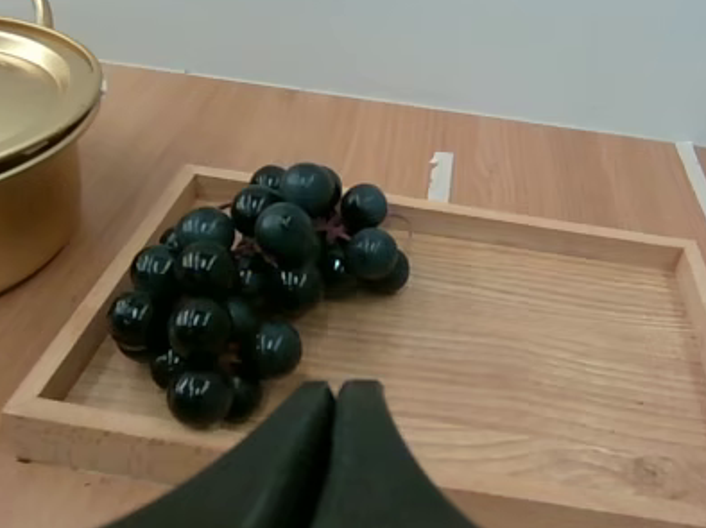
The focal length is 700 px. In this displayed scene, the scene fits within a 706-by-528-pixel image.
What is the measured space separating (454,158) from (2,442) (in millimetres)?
282

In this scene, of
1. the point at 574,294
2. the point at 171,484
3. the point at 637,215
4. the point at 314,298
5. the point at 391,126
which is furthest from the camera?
the point at 391,126

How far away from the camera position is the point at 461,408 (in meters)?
0.266

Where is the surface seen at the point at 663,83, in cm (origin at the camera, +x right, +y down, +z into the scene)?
(20.6, -12.0, 43.6)

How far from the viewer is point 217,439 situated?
0.236 meters

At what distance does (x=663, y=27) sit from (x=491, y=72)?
0.369 ft

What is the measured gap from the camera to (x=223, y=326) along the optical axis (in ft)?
0.774

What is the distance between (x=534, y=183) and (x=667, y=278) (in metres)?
0.107

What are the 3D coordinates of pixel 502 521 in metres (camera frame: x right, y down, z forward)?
(0.050, 0.085, 0.229)

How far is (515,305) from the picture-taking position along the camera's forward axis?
0.312m

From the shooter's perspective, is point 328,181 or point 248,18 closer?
point 328,181

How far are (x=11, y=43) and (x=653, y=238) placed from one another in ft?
1.088

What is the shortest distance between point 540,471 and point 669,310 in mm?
118

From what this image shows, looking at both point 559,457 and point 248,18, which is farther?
point 248,18

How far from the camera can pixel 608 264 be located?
33.8 centimetres

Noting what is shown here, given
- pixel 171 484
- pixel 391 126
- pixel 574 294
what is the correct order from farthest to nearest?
pixel 391 126
pixel 574 294
pixel 171 484

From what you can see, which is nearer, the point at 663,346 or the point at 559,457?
the point at 559,457

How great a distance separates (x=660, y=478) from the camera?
24.5 centimetres

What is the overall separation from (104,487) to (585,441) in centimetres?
17.1

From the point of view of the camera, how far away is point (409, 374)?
27.9 centimetres

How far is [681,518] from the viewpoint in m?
0.216

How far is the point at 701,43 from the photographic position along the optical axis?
415 mm

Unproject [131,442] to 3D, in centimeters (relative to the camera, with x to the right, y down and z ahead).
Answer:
(-7.2, 5.8, 23.7)
